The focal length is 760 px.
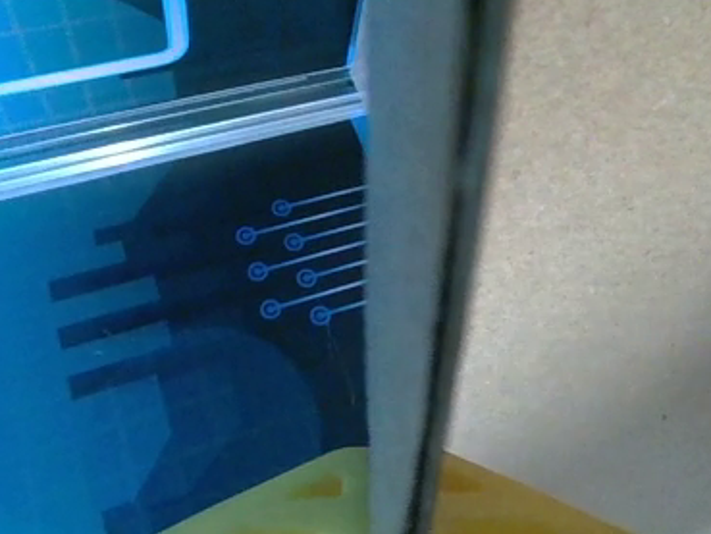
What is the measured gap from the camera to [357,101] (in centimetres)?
72.7

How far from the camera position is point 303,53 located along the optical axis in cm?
68.9

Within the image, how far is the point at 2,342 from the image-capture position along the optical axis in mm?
616

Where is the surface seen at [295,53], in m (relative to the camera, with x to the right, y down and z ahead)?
(-0.055, -0.198, 0.685)

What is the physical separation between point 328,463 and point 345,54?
66.4cm

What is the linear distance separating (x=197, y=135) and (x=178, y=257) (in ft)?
0.384

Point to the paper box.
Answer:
(683,126)

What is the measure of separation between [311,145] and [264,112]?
57 mm

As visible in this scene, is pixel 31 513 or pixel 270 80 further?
pixel 270 80

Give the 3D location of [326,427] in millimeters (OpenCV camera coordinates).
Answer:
(-23, 128, 621)

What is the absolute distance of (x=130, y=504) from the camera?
57.9cm

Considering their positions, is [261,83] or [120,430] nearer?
[120,430]

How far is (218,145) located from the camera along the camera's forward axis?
2.327ft

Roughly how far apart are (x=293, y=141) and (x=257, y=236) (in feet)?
0.360

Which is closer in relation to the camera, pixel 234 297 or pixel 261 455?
pixel 261 455

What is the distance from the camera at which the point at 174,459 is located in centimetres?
59.6

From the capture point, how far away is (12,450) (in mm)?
584

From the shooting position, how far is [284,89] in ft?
2.338
